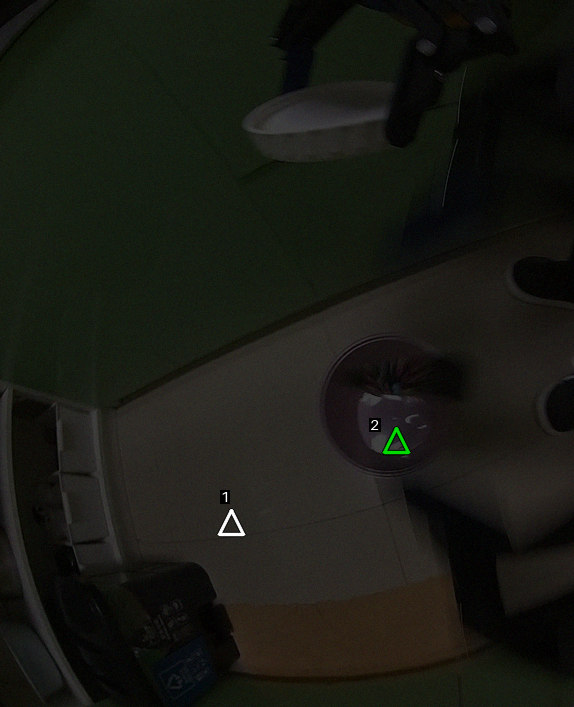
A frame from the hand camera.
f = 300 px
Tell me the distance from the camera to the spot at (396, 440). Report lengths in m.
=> 0.529 m.
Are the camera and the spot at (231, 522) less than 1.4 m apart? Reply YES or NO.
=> YES.
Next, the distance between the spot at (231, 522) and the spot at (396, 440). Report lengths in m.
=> 0.444 m.
